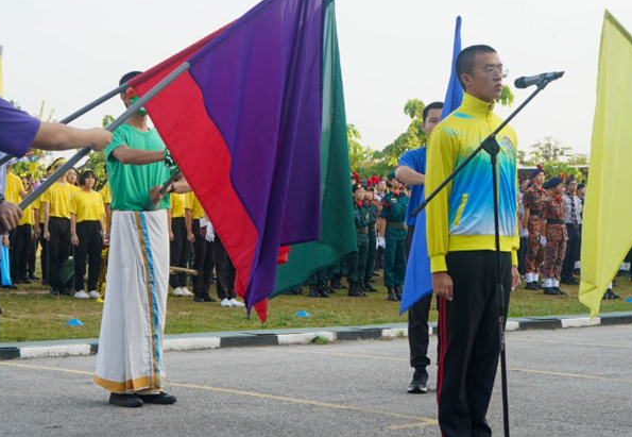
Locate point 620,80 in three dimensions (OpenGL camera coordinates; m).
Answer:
(1.72, 0.78, -5.85)

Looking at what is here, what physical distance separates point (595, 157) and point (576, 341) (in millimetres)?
7199

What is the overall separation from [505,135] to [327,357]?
206 inches

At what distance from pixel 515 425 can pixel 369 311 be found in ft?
30.8

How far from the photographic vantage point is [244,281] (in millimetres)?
6030

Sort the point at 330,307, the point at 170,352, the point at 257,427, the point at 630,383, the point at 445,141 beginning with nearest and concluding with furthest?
the point at 445,141 < the point at 257,427 < the point at 630,383 < the point at 170,352 < the point at 330,307

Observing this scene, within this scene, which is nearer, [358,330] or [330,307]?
[358,330]

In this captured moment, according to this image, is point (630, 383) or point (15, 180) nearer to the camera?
point (630, 383)

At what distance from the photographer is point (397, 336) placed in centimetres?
1297

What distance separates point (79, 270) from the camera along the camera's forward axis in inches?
717

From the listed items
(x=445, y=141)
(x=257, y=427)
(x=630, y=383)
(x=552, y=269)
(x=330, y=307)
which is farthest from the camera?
(x=552, y=269)

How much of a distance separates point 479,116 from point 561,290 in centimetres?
1530

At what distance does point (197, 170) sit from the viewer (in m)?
6.04

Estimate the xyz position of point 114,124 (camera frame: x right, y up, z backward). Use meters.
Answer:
(-0.96, 0.44, -5.04)

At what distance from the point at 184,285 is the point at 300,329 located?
7.18 m

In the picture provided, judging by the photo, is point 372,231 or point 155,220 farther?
point 372,231

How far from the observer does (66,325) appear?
40.8ft

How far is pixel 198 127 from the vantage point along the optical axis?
6022 mm

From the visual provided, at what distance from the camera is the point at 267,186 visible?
6110mm

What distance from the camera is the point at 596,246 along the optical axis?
5602mm

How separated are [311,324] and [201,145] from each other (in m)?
7.62

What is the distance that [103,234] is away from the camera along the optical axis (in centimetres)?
1843

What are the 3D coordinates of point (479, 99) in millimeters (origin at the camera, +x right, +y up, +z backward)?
(900, 655, -5750)
